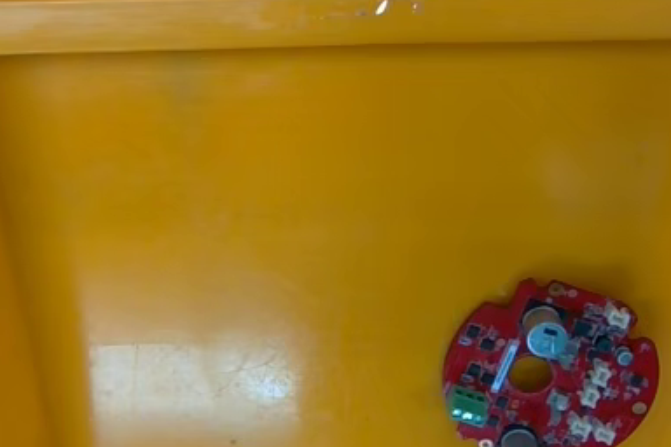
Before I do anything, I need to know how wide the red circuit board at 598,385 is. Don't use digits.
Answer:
Four inches.
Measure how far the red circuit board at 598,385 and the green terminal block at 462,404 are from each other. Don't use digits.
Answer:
Two inches.
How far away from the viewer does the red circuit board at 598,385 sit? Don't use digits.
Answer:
Twelve inches.
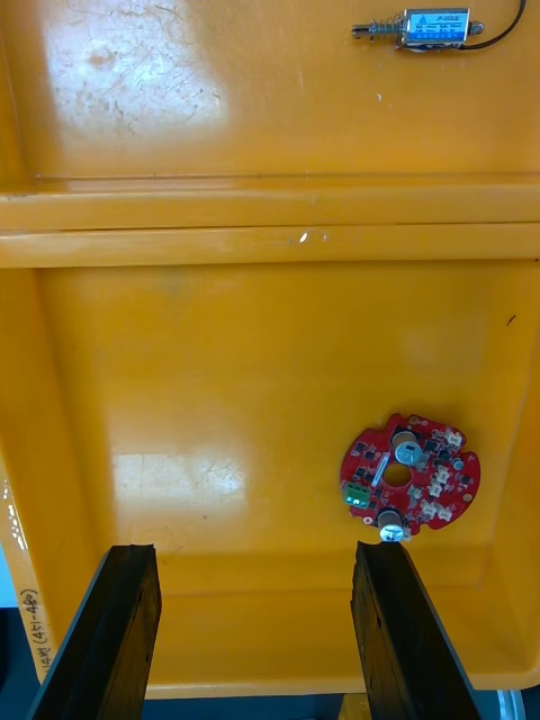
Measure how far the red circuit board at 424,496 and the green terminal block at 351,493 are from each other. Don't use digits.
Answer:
Two inches.
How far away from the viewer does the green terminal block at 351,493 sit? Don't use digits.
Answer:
Twelve inches.
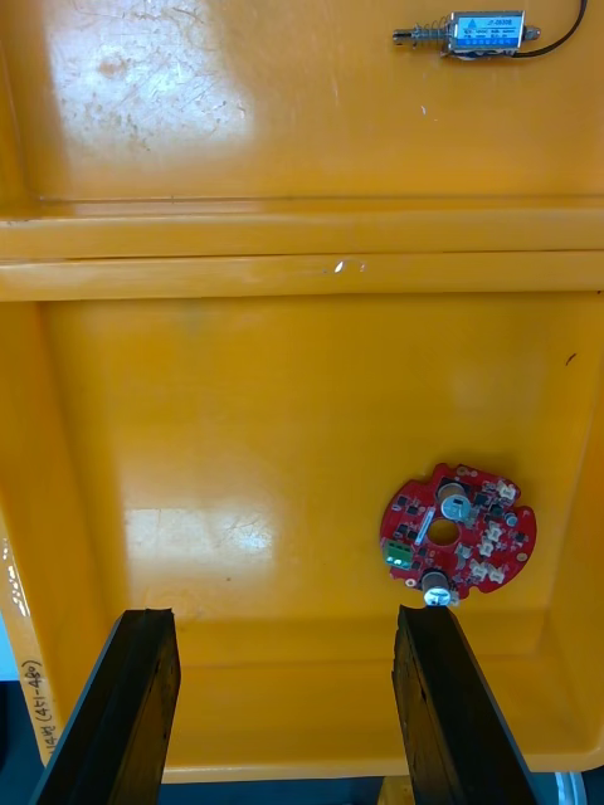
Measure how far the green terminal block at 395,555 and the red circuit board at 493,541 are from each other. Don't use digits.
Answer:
Two inches.
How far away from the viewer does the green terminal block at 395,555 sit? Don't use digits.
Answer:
Twelve inches.
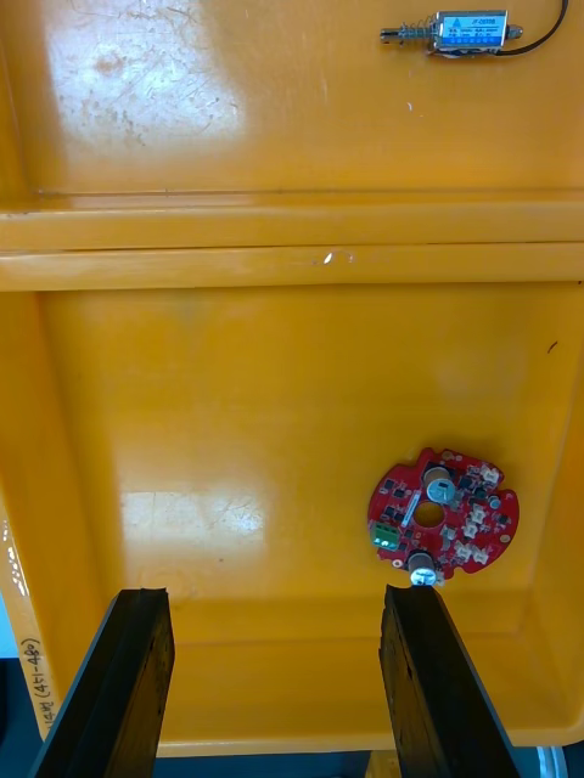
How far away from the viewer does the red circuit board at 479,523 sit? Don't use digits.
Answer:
Eleven inches.
